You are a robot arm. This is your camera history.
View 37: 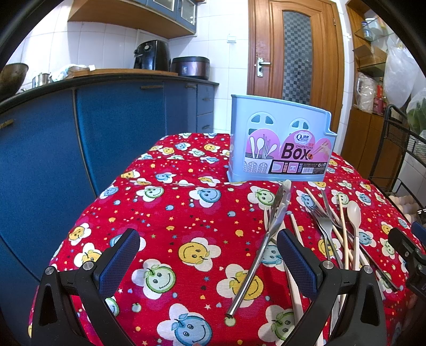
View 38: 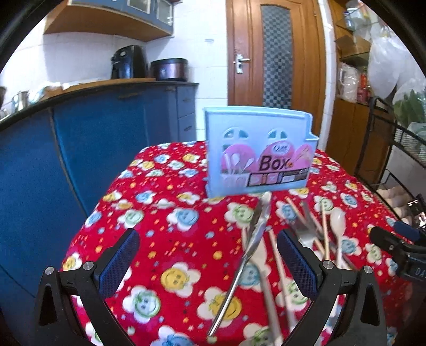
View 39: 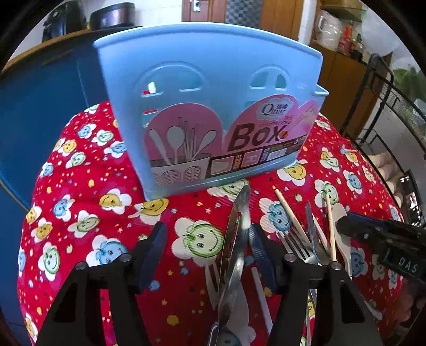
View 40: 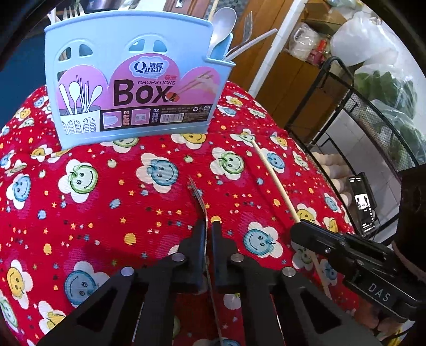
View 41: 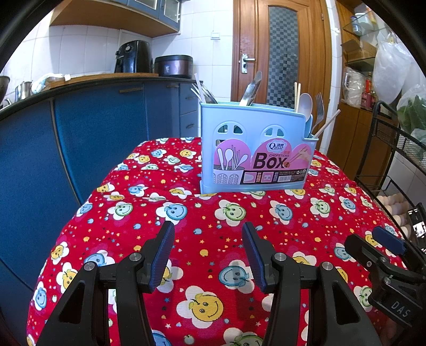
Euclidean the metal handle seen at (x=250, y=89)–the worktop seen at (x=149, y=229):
24.3 cm
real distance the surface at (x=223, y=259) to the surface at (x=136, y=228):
10.9 cm
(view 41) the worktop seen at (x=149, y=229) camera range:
18.2 cm
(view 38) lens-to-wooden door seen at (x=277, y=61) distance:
99.7 cm
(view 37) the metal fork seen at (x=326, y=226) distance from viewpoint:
15.6 cm
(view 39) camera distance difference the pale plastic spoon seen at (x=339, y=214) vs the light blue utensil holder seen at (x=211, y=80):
6.2 cm
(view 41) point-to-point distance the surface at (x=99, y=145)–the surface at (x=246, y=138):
53.8 cm
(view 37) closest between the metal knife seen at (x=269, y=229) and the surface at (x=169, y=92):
The metal knife seen at (x=269, y=229)
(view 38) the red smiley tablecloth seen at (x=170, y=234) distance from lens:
19.1 cm
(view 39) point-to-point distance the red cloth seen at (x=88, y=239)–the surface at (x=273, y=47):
19.2 cm
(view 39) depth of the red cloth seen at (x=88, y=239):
10.6 cm
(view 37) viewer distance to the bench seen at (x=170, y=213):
18.8 cm
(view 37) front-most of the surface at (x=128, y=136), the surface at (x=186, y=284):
The surface at (x=186, y=284)
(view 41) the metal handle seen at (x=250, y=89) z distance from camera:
21.9 cm
